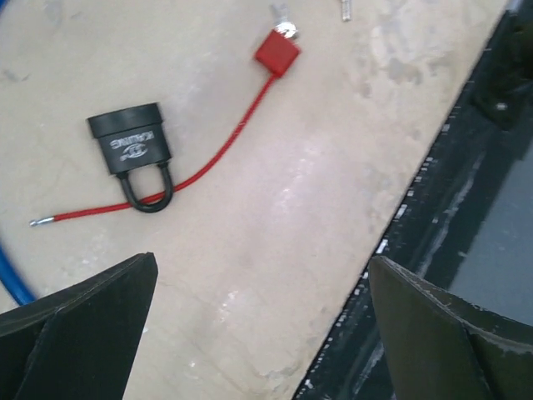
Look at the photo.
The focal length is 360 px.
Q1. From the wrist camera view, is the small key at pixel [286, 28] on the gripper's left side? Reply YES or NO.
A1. NO.

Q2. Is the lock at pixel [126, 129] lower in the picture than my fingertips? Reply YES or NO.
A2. NO.

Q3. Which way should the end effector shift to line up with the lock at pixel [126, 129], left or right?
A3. Left.

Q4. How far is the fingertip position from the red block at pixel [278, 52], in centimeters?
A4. 24.3 cm.

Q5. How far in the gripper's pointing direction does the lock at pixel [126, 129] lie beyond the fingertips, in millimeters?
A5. 152 mm.

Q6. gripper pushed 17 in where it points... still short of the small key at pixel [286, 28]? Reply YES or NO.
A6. NO.

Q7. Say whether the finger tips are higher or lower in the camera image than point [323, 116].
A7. Lower.

